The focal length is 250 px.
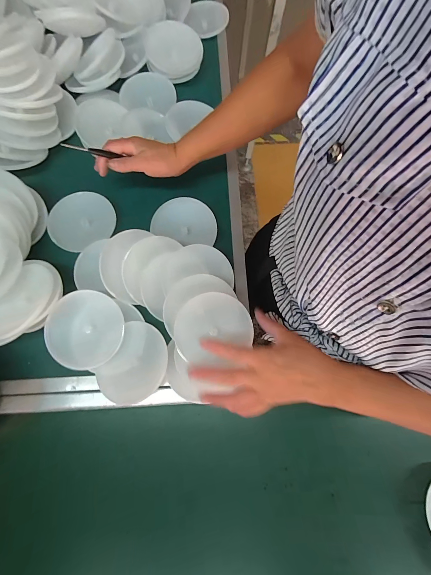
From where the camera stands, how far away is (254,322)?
371mm

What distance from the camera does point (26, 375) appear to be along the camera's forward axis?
0.386 metres

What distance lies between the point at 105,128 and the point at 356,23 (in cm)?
47.9

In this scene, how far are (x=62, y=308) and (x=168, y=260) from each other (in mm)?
169

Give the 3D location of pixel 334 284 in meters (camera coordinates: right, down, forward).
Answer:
(0.101, -0.002, 0.213)

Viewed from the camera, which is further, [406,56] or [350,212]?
[350,212]

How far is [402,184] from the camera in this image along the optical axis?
140mm

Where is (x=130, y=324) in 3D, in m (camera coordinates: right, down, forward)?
(-0.128, 0.056, 0.378)

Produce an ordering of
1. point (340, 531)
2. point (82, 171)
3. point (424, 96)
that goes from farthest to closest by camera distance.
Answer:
point (340, 531) → point (82, 171) → point (424, 96)

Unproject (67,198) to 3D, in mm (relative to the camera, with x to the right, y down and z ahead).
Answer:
(-260, -156, 440)

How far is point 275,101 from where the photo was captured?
1.027 ft

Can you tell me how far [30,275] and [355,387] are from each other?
44.8cm

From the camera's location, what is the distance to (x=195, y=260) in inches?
15.69

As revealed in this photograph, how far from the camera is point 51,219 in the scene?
1.412 ft

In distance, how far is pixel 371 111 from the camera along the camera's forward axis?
135 millimetres

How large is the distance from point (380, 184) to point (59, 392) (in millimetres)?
462

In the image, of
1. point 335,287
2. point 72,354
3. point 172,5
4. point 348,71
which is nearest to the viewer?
point 348,71

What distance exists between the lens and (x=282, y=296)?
0.339 m

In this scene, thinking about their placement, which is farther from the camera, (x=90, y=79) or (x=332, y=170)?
(x=90, y=79)

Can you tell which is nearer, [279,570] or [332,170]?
[332,170]

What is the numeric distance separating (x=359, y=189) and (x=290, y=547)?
865 mm

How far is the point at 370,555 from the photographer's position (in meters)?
0.632

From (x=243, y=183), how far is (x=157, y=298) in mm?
1221
